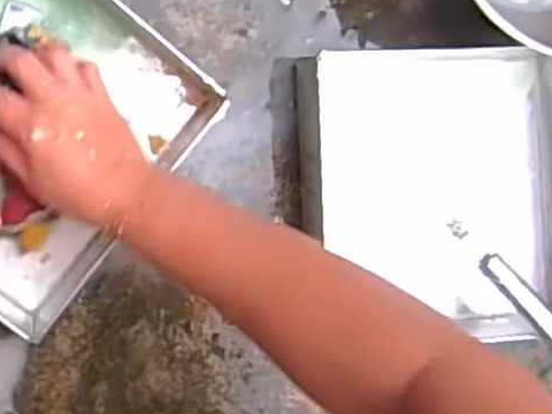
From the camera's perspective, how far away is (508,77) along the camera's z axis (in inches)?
24.79

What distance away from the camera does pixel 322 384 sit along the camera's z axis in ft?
1.24

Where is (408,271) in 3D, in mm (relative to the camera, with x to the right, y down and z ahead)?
(110, 52, 700)

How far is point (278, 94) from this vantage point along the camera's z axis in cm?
56.8

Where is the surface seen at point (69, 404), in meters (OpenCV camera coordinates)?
(-0.148, 0.137, 0.544)

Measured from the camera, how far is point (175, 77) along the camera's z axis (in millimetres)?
530

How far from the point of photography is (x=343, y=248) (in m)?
0.72

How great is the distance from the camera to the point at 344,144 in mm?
706

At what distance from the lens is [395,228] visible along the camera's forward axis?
2.310ft

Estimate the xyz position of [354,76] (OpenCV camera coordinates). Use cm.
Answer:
(6.6, -11.8, 68.0)

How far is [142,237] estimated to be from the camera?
43.0cm

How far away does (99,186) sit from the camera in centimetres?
44.2
